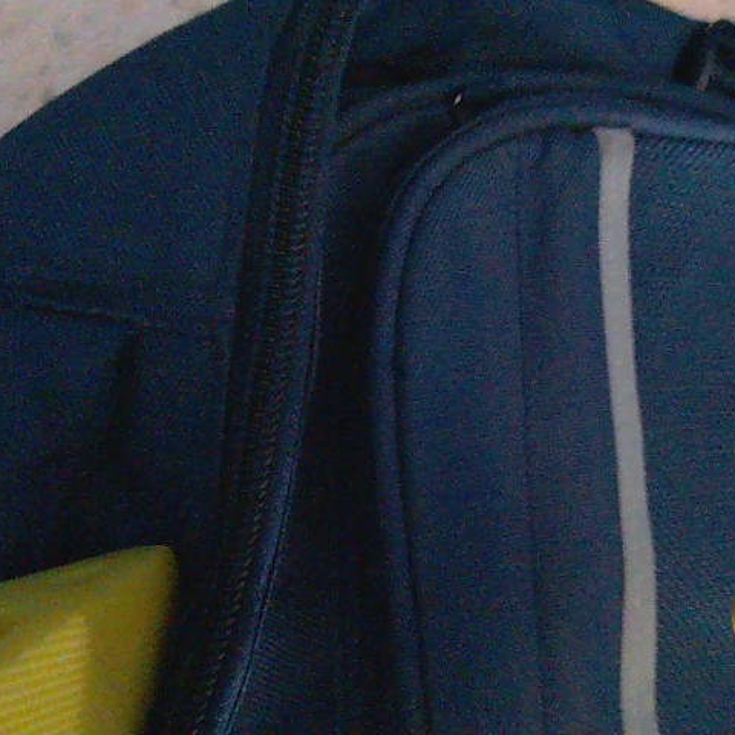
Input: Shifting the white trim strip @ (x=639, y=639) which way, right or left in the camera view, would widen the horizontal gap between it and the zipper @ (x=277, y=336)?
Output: right
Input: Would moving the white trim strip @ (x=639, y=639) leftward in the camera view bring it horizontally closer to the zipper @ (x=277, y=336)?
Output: yes
